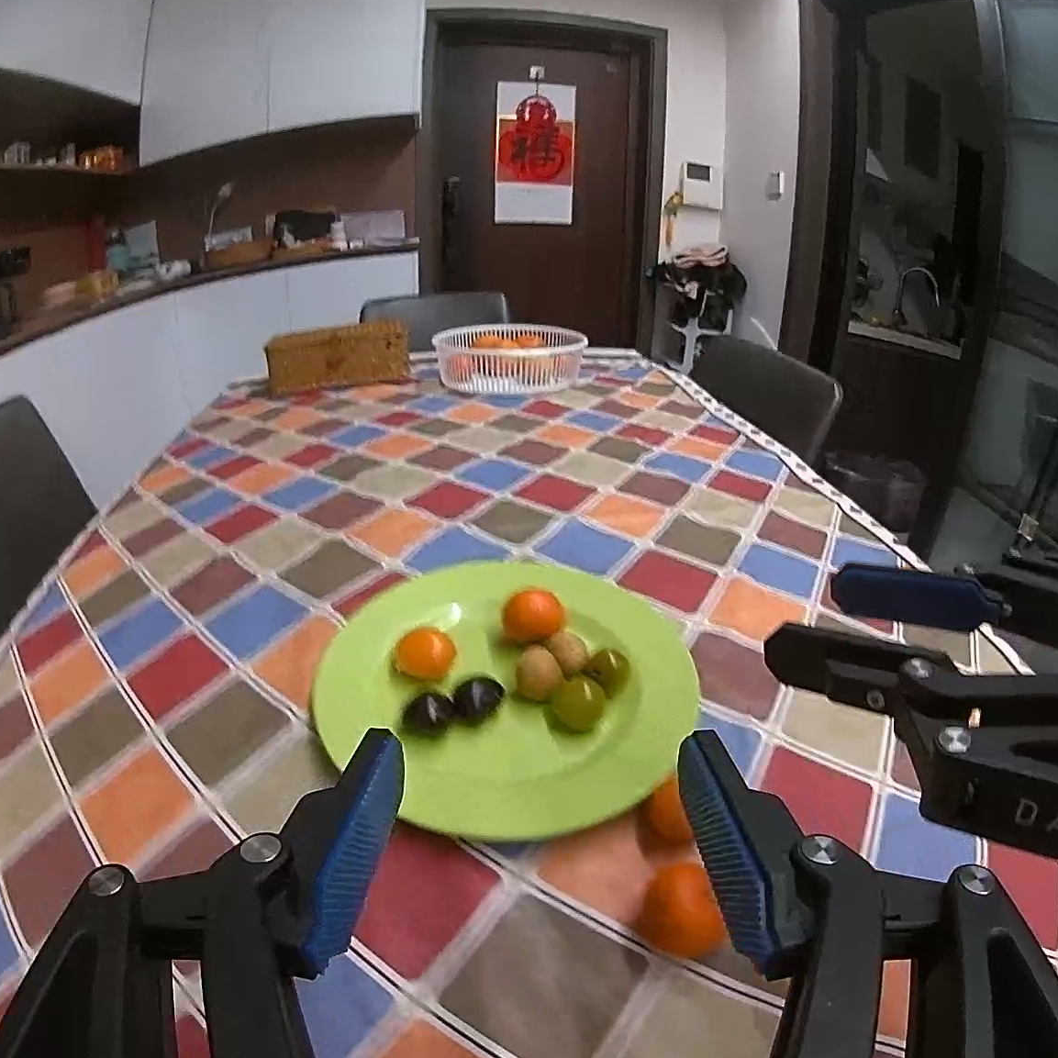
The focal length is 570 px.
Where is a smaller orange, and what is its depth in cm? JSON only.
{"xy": [534, 616], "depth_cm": 33.5}
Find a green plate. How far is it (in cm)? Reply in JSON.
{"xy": [513, 777], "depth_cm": 27.5}
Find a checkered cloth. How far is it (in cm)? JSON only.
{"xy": [498, 1018], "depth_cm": 17.9}
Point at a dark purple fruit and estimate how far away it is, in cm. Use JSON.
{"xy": [478, 699], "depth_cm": 29.5}
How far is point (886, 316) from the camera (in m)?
2.167
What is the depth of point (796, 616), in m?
0.398
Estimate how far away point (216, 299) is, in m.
1.519
